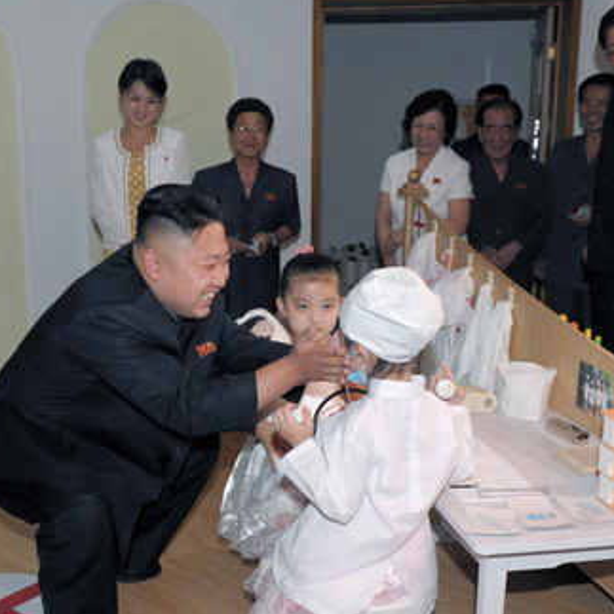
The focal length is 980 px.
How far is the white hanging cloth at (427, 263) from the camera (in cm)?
350.8
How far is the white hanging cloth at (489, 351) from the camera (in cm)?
292.4
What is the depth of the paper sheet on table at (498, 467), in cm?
237.9
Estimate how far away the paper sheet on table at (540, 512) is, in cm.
214.0
